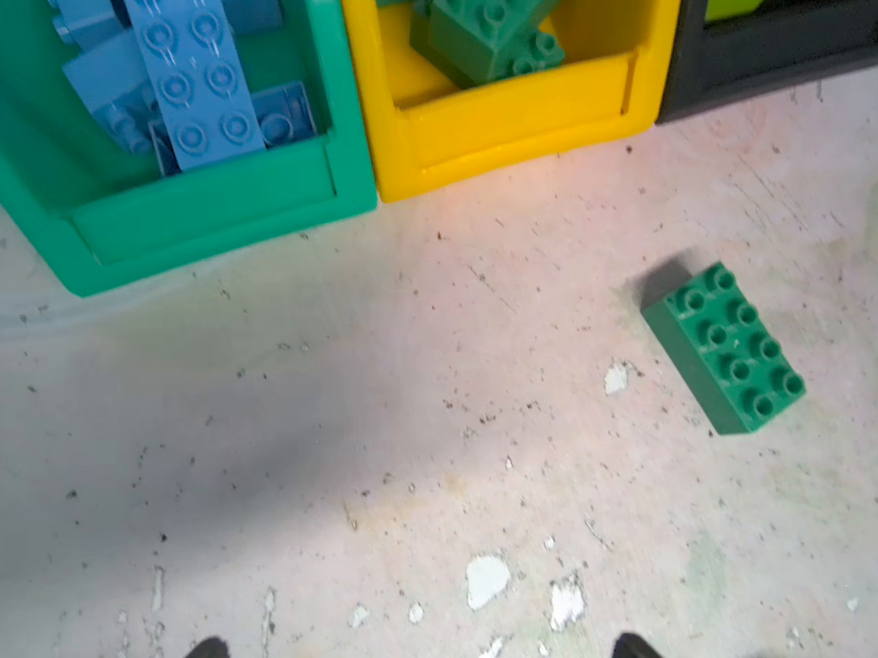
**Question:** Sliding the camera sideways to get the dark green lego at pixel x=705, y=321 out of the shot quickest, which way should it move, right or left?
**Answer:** left

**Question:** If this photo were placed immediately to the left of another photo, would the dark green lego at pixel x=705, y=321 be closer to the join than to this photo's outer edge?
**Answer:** yes

